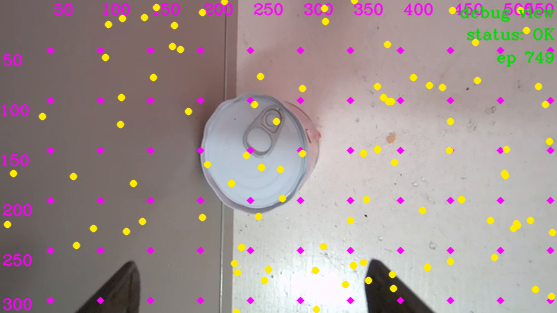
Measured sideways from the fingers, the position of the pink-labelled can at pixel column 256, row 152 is 0.7cm right.
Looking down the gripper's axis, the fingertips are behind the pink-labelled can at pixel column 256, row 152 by 8.8cm.
